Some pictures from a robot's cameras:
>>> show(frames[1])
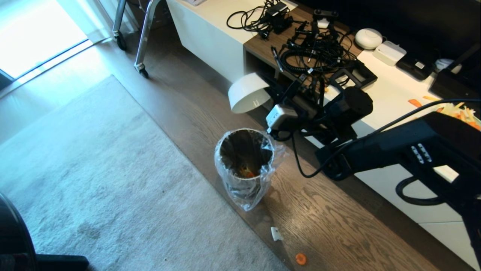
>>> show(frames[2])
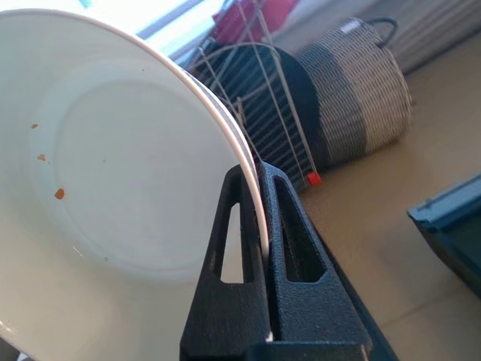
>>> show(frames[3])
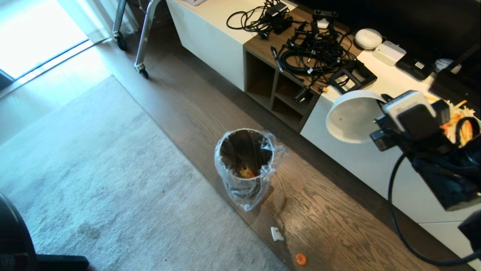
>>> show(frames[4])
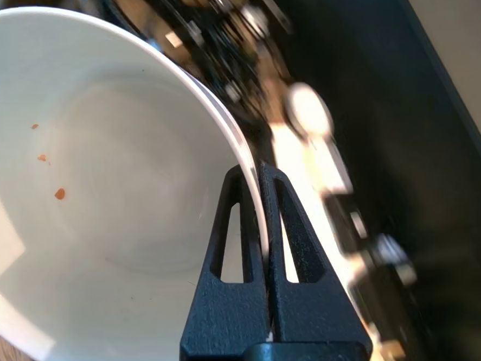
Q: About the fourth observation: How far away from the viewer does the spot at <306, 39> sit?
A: 0.721 m
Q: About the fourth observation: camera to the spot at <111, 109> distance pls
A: 0.147 m
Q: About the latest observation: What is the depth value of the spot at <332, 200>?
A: 0.566 m
